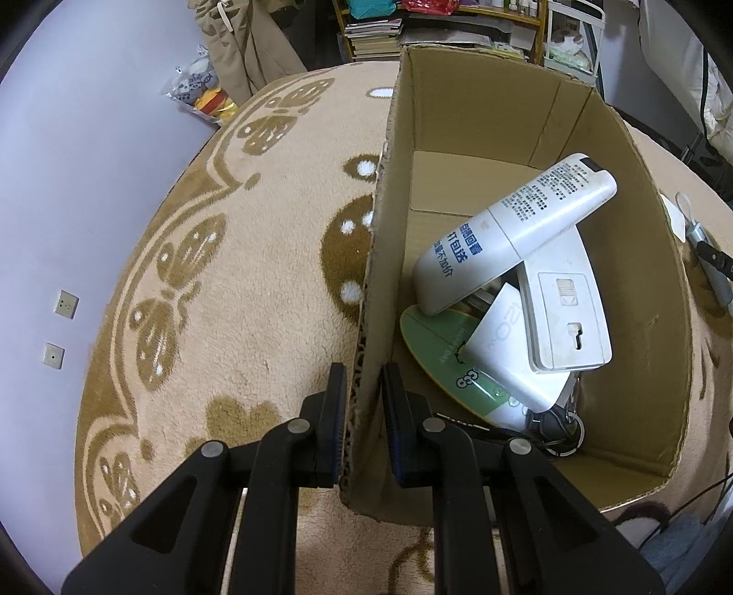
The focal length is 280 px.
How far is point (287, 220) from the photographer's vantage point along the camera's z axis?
0.235 metres

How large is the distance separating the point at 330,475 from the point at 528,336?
4.60 inches

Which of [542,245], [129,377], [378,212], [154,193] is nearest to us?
[378,212]

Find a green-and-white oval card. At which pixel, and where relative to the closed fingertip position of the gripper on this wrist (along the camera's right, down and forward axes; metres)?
(435, 343), offset (0.044, -0.008, 0.034)

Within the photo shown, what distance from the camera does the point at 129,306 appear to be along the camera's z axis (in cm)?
25.8

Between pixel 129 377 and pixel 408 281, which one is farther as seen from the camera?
pixel 129 377

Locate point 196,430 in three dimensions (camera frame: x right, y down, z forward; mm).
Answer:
(-138, 110, 186)

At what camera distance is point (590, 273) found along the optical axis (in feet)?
0.411

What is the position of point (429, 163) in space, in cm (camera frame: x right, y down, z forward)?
(5.8, -11.6, 21.7)

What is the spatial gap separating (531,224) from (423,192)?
0.339 ft

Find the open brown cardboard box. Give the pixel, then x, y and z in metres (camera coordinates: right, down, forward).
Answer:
[527,92], at (0.117, -0.147, 0.134)

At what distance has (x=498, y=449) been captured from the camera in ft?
0.225

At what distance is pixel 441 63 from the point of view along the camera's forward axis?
134 millimetres

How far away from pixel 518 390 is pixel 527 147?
0.641 feet

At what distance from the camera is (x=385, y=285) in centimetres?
11.8

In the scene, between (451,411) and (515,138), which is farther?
(515,138)

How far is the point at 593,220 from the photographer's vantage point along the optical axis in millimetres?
145

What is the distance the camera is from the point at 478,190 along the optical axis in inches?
8.00

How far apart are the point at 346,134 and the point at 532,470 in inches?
12.20
